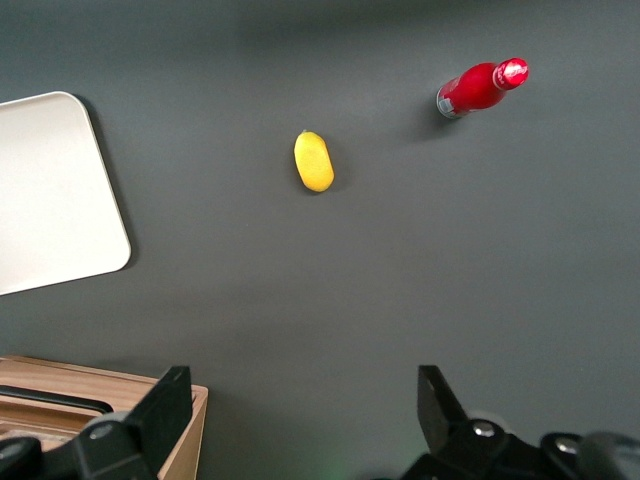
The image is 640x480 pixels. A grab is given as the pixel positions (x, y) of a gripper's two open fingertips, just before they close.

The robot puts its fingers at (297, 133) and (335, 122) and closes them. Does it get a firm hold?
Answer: No

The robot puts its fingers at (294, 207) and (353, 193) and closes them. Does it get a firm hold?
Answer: No

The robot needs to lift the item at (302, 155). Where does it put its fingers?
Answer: [[291, 168], [335, 155]]

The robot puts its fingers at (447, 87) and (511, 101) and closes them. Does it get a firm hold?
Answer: No

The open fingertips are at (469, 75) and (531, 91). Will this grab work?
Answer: Yes

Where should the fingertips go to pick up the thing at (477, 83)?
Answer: [[486, 59], [503, 104]]

